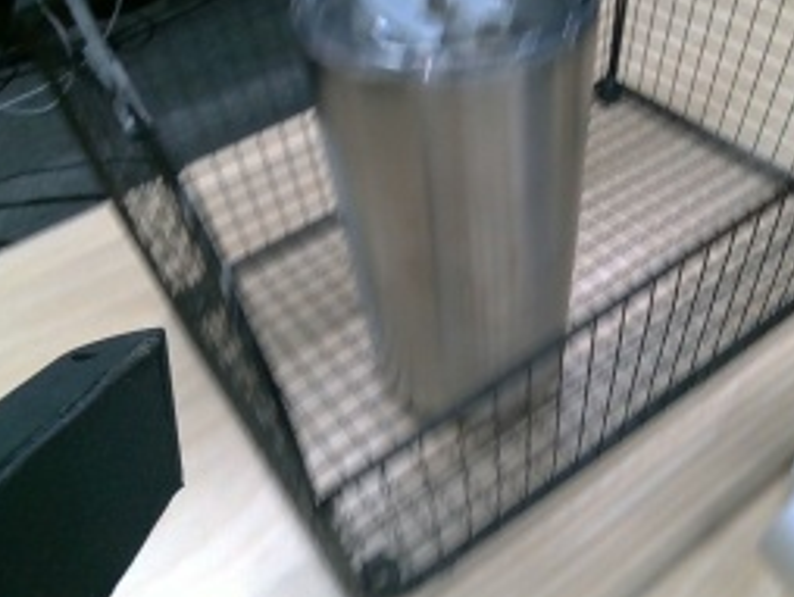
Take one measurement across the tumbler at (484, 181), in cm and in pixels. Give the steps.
Physical span ≈ 7.7 cm
Edges: (336, 181), (579, 181)
Span in the image = 579 − 336 = 243 px
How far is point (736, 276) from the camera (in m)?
0.347
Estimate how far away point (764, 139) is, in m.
0.421
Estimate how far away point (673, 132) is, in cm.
43.0
